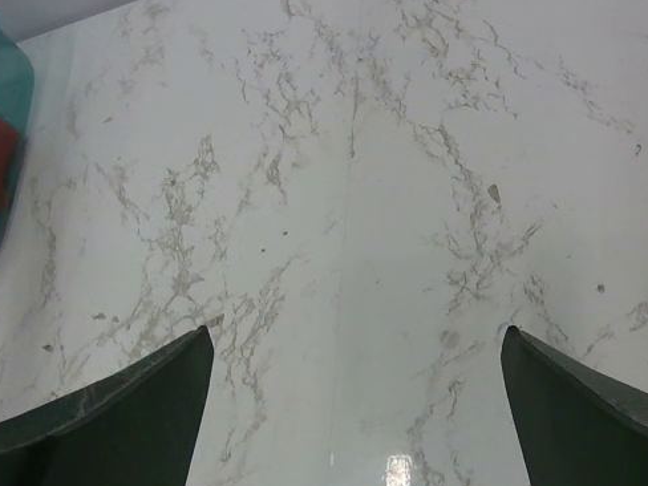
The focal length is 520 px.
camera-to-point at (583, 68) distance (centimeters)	35.9
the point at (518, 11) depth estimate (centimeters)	40.2
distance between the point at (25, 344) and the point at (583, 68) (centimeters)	53.9
